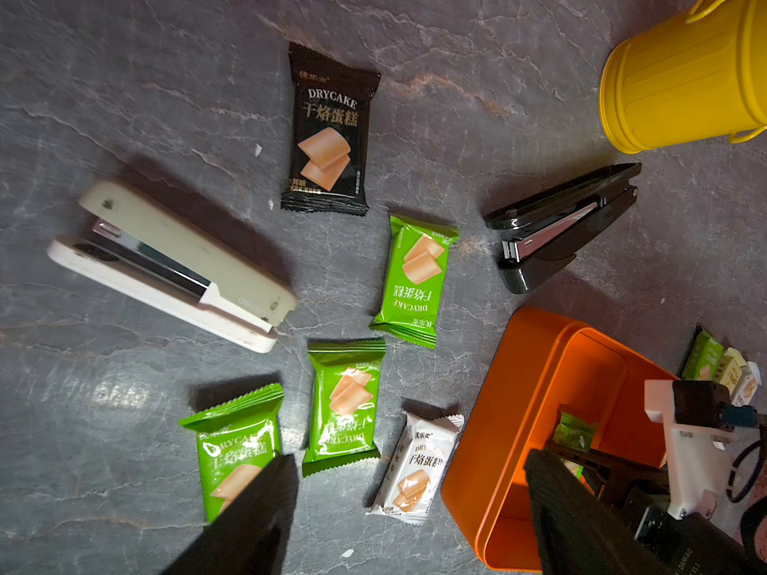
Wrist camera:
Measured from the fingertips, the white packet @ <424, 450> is 0.170 m away.
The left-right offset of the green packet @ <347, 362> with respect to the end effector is 0.044 m left.
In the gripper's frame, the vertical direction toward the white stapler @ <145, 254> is up.
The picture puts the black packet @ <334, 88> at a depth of 0.187 m.
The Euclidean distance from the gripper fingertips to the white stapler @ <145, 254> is 0.157 m.
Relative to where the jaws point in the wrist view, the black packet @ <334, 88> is 0.099 m up.
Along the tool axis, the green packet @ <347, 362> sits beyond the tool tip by 0.109 m.
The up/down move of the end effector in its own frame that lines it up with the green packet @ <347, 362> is 0.052 m down.
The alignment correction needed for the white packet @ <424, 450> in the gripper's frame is 0.008 m right and 0.131 m down.
